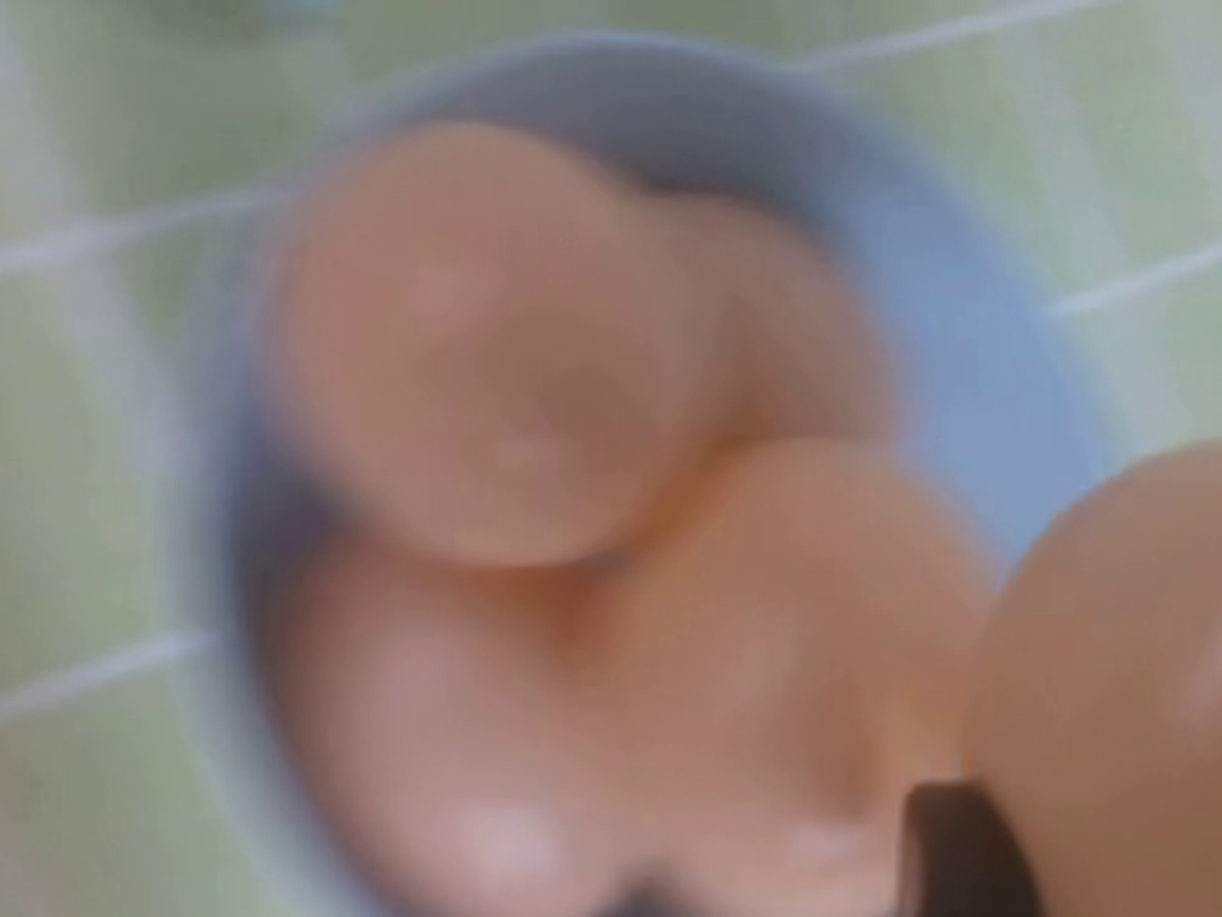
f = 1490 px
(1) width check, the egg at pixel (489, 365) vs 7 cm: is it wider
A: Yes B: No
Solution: B
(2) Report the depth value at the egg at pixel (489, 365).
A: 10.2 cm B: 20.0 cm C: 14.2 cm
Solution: C
